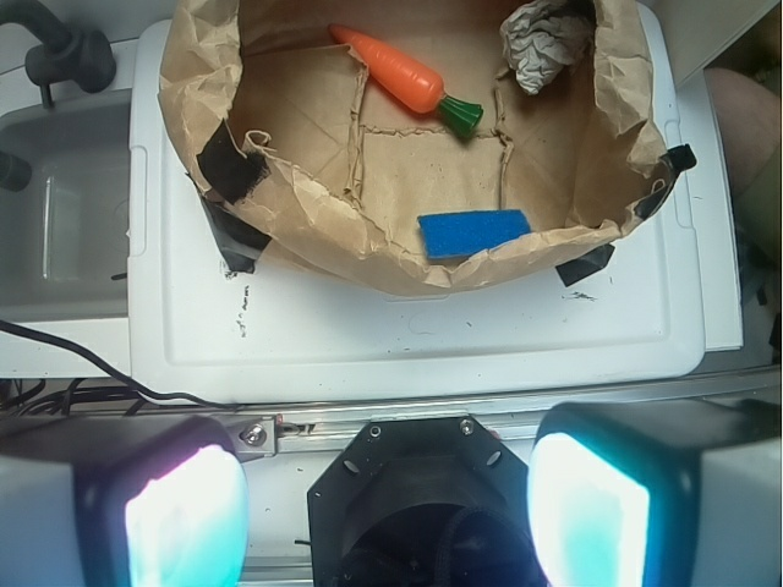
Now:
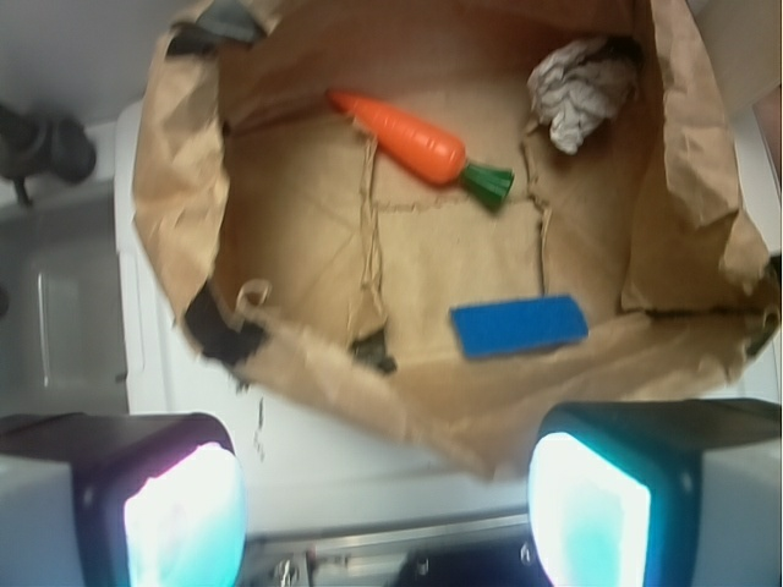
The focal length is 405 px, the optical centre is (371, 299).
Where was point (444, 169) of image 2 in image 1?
[424, 99]
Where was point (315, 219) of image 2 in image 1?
[309, 134]
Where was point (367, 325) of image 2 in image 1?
hidden
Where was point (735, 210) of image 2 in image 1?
[645, 120]
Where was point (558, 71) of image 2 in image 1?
[525, 21]
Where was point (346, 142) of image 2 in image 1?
[342, 71]
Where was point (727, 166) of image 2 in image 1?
[642, 88]
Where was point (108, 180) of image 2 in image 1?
[126, 89]
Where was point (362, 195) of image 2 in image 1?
[352, 116]
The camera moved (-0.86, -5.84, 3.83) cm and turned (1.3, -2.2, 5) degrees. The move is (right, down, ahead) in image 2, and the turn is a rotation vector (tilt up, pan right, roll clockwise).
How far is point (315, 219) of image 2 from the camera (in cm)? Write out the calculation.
In image 1: (309, 134)
Lens distortion: small
With the camera's turn undone = (309, 134) rotated by (-1.3, 2.2, -5) degrees = (312, 151)
Disparity in y = 151 − 219 = -68 px
Pixels from centre = 151 − 299 = -148 px
Depth = (focal length × move down − pixels from centre × move ahead) / disparity = (405 × (-5.84) − (-148) × 3.83) / (-68) = (-2365.2 − (-566.84)) / (-68) = -1798.36 / (-68) = 26.4 cm
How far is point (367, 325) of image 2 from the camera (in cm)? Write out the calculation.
In image 1: hidden, so can't triangulate
Estimated depth ≈ 24.5 cm
